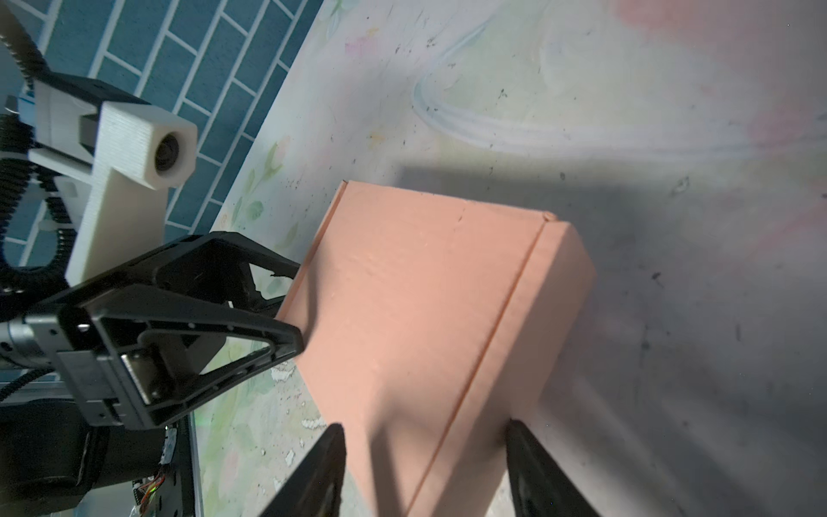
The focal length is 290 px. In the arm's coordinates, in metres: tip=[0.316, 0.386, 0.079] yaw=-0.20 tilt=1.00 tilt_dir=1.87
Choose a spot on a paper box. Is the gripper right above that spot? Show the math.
Paper box: at (434, 298)
Going straight down, the gripper lands at: (417, 437)
Offset right in the picture ≈ 0.008 m
Offset up in the picture ≈ 0.042 m
Picture right, in the arm's axes = (cos(yaw), sin(yaw)) = (cos(-0.20), sin(-0.20)) = (0.980, -0.199)
Picture up, in the arm's axes = (-sin(yaw), cos(yaw)) = (0.199, 0.980)
Move = offset right × picture right + offset up × picture up = 0.008 × (0.980, -0.199) + 0.042 × (0.199, 0.980) = (0.016, 0.040) m
New position = tip + move = (0.316, 0.386) + (0.016, 0.040) = (0.332, 0.426) m
Length of the move = √(0.016² + 0.040²) = 0.043 m
Lined up (within 0.02 m)? 0.043 ≥ 0.02, so no
